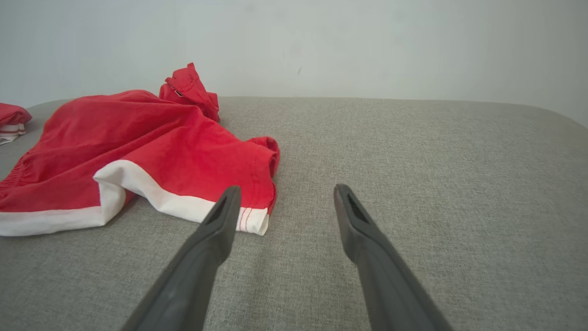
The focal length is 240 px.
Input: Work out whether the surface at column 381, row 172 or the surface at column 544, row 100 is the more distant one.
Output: the surface at column 544, row 100
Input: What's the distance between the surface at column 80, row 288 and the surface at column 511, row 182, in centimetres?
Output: 34.6 centimetres
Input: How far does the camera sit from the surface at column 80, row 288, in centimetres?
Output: 15.2 centimetres
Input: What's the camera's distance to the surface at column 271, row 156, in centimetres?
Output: 18.4 centimetres
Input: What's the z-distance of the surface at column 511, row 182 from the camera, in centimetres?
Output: 20.1 centimetres
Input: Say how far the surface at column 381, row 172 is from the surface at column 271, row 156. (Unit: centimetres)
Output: 10.5 centimetres
